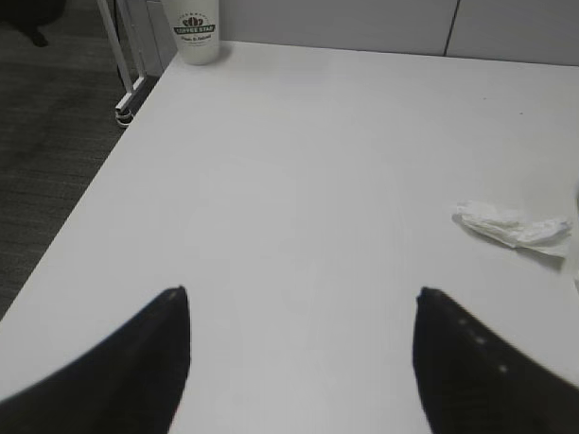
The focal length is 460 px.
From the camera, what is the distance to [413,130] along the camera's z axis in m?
0.562

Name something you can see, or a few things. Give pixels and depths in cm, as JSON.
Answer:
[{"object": "white paper cup", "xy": [194, 23], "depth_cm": 59.7}]

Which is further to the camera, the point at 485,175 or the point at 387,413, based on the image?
the point at 485,175

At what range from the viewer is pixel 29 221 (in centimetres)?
125.7

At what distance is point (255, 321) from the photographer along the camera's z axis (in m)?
0.389

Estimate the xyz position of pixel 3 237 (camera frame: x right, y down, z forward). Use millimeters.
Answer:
(-739, 53, 1219)

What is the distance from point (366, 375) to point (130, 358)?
303 millimetres

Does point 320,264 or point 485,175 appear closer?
point 320,264

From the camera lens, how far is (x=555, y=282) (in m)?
0.417

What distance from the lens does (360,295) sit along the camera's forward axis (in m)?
0.406

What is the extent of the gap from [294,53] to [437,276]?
0.410m

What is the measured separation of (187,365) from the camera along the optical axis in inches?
4.69

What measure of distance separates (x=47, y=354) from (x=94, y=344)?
0.113ft

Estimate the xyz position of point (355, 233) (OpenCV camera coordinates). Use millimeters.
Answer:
(64, 16, 452)

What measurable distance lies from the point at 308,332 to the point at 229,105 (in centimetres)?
32.8

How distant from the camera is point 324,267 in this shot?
0.426 meters

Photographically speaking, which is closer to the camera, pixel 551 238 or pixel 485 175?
pixel 551 238

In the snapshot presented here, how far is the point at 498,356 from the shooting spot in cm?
8.5
